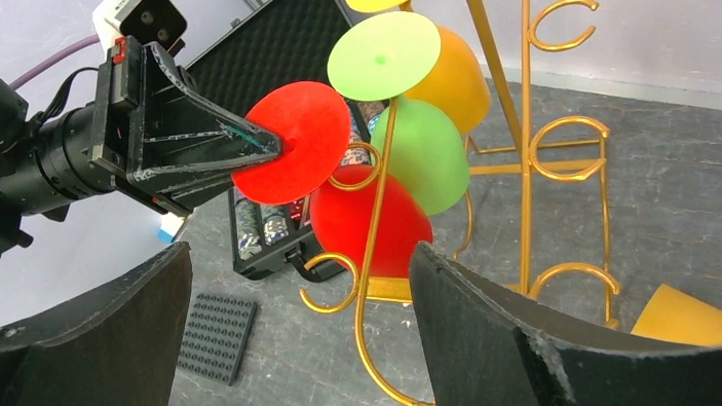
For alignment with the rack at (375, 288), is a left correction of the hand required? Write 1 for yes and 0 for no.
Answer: 0
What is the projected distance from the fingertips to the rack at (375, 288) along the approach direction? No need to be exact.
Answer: 3 cm
